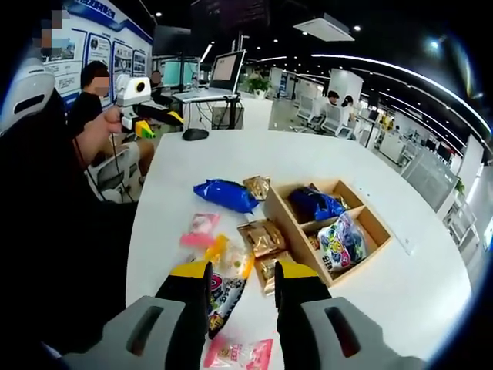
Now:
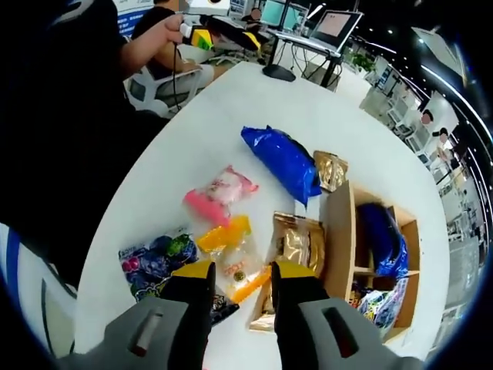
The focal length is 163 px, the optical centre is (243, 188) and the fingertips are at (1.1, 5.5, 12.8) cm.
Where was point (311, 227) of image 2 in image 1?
[263, 223]
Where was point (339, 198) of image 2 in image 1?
[271, 200]
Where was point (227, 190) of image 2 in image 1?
[204, 224]
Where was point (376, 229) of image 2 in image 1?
[302, 202]
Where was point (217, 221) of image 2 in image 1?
[207, 243]
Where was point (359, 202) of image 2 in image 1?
[286, 195]
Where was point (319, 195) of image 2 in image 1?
[258, 204]
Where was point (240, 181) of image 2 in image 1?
[208, 218]
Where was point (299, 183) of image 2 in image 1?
[241, 203]
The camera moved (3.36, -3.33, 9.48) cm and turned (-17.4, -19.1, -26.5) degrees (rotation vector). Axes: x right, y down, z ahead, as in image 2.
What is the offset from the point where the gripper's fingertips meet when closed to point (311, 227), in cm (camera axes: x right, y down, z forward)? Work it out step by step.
Same point in image 1: (263, 223)
Lens distortion: too large to triangulate
Depth: about 16.4 cm
Right of the camera: about 7.5 cm
Down from the camera: about 4.4 cm
Offset = (right, down, depth) - fingertips = (7.5, 4.4, 16.4) - (1.1, 5.5, 12.8) = (6.4, -1.1, 3.6) cm
Between the fingers? no
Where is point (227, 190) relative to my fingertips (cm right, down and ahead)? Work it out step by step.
Same point in image 1: (204, 224)
Lens distortion: too large to triangulate
Depth: about 15.5 cm
Right of the camera = (x - centre x) * depth / focal length = (227 - 243) * 15.5 / 163 = -1.5 cm
Down from the camera = (y - centre y) * depth / focal length = (190 - 188) * 15.5 / 163 = 0.2 cm
Offset = (right, down, depth) - fingertips = (-1.5, 0.2, 15.5) - (1.1, 5.5, 12.8) = (-2.6, -5.3, 2.7) cm
Between the fingers? no
